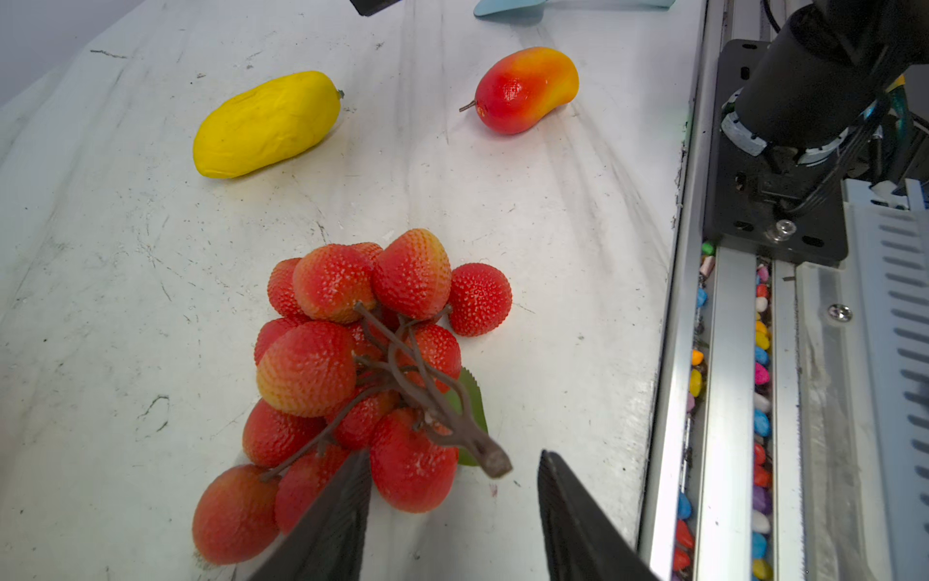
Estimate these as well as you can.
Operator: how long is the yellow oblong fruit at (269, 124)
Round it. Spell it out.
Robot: Twelve centimetres.
